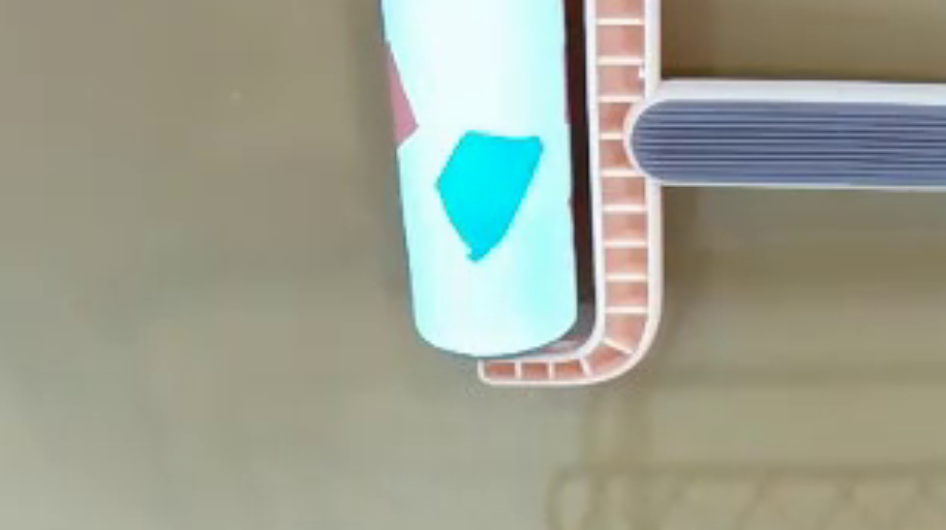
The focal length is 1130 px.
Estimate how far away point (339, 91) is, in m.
0.30
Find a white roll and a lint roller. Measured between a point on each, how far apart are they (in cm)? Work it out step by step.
White roll: pixel (476, 1), depth ≈ 23.7 cm
Lint roller: pixel (814, 134), depth ≈ 25.1 cm
Offset across the image ≈ 8.0 cm
Depth offset = 25.1 − 23.7 = 1.4 cm
Straight-line distance = √(offset across the image² + depth offset²) = √(8.0² + 1.4²) = 8.1 cm
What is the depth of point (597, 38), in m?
0.25
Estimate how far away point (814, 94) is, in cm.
24.8
